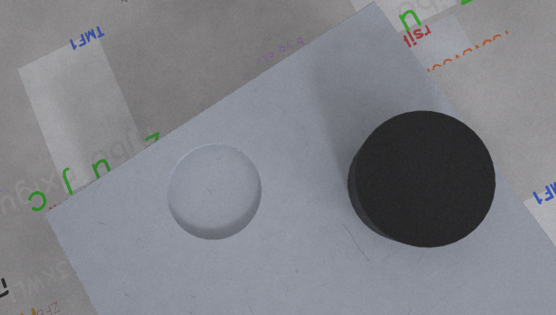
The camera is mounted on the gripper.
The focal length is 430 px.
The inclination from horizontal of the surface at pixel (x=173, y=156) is 0°.
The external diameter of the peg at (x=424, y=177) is 50 millimetres.
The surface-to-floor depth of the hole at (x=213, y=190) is 3 millimetres.
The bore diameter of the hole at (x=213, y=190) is 44 millimetres.
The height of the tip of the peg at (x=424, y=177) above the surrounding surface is 33 millimetres.
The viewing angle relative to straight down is 9°.
